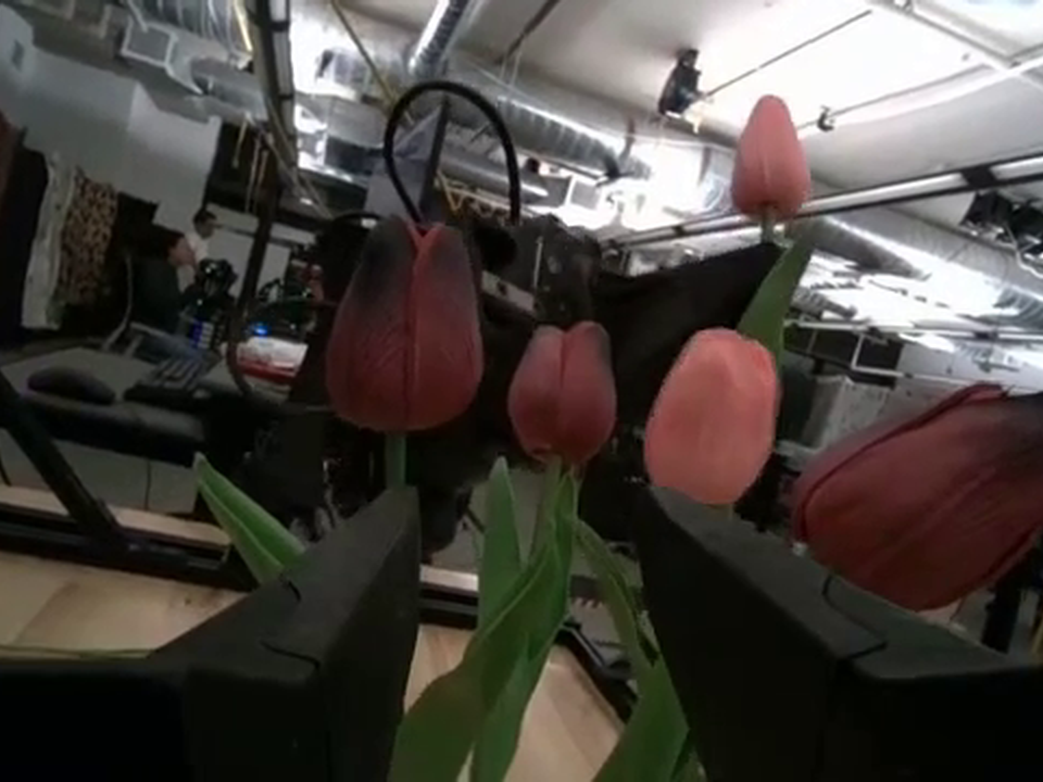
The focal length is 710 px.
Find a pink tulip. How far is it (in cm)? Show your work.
Position in the image: (770, 161)
Edges: (738, 153), (804, 163)
Apparent size = sqrt((804 - 738)^2 + (163 - 153)^2) = 67 px
Actual size: about 2.5 cm
Distance from the camera = focal length * actual size / apparent size = 710 * 2.5 / 67 = 26.5 cm
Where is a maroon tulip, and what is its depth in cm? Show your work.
Position in the image: (928, 498)
Edges: (907, 421), (984, 586)
Apparent size = sqrt((984 - 907)^2 + (586 - 421)^2) = 182 px
Actual size: about 3.0 cm
Distance from the camera = focal length * actual size / apparent size = 710 * 3.0 / 182 = 11.7 cm
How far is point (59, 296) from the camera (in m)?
4.963
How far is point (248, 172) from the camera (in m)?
5.205
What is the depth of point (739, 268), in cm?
26.9
